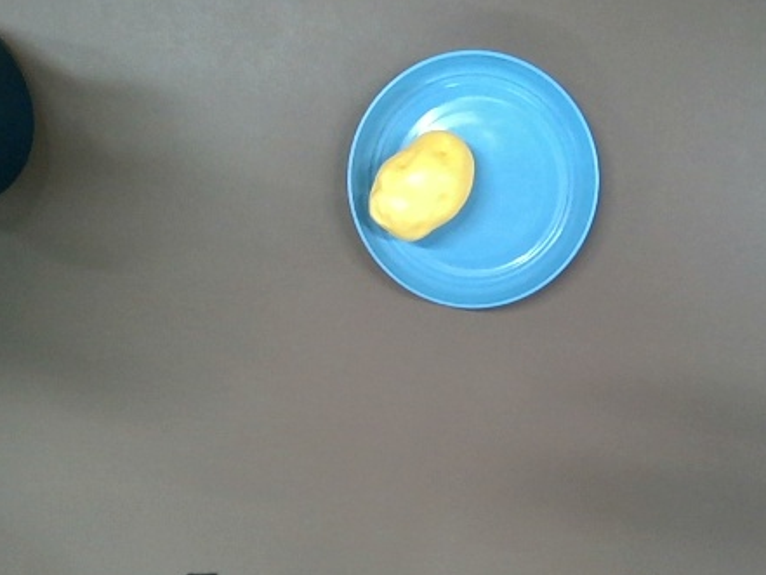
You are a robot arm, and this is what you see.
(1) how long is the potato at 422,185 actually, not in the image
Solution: 3.5 in
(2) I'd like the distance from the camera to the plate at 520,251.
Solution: 21.9 in
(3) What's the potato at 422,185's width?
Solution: 2.5 in
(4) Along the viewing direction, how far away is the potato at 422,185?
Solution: 19.8 in
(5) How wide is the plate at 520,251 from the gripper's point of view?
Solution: 7.9 in
